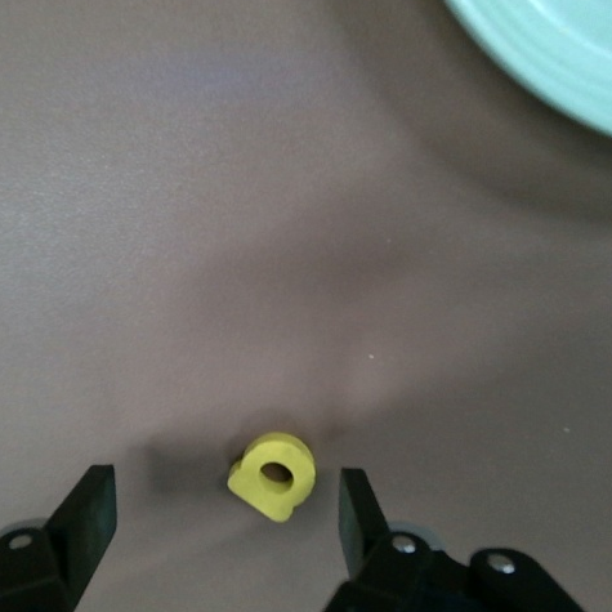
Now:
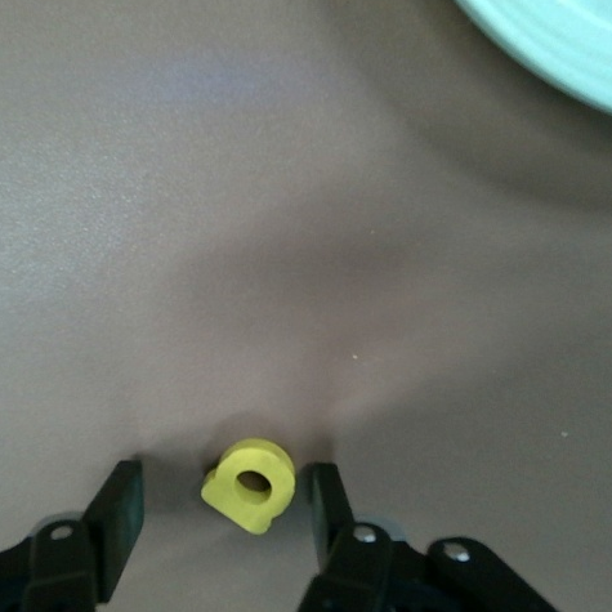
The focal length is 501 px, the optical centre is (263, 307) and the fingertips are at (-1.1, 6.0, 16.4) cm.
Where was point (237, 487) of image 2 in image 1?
[261, 478]
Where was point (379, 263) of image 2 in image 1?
[394, 269]
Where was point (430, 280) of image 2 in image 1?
[442, 285]
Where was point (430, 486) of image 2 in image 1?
[441, 478]
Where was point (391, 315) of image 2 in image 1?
[405, 317]
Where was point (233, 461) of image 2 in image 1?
[258, 454]
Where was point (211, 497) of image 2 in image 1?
[237, 487]
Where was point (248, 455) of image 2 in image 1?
[271, 448]
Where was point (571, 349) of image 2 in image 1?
[573, 351]
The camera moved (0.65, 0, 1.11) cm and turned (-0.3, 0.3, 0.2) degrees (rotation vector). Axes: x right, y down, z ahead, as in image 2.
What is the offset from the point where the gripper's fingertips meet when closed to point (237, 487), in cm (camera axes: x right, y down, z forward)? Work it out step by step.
Match in image 1: (261, 478)
Lens distortion: small
Without the rotation = (261, 478) rotated by (0.3, -0.3, -0.2) degrees = (259, 475)
Shift in x = 259 - 237 = 22 px
Pixels from centre = 259 - 263 = -4 px
Depth = (focal length * move right - pixels from centre * move ahead) / shift = (501 * 0.65 - (-4) * 1.11) / 22 = (325.65 - (-4.44)) / 22 = 330.09 / 22 = 15.0 cm
Right of the camera = (x - centre x) * depth / focal length = (237 - 263) * 15.0 / 501 = -0.8 cm
Down from the camera = (y - centre y) * depth / focal length = (487 - 307) * 15.0 / 501 = 5.4 cm
From the fingertips = (right, down, depth) - fingertips = (-0.8, 5.4, 15.0) - (-1.1, 6.0, 16.4) = (0.3, -0.6, -1.4) cm
Between the fingers? yes
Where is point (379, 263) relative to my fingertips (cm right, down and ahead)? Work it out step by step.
Match in image 1: (394, 269)
Lens distortion: small
Without the rotation = (394, 269) rotated by (0.3, -0.3, -0.2) degrees = (391, 266)
Shift in x = 391 - 379 = 12 px
Pixels from centre = 391 - 263 = 128 px
Depth = (focal length * move right - pixels from centre * move ahead) / shift = (501 * 0.65 - 128 * 1.11) / 12 = (325.65 - 142.08) / 12 = 183.57 / 12 = 15.3 cm
Right of the camera = (x - centre x) * depth / focal length = (379 - 263) * 15.3 / 501 = 3.5 cm
Down from the camera = (y - centre y) * depth / focal length = (263 - 307) * 15.3 / 501 = -1.3 cm
From the fingertips = (right, down, depth) - fingertips = (3.5, -1.3, 15.3) - (-1.1, 6.0, 16.4) = (4.6, -7.3, -1.1) cm
Between the fingers? no
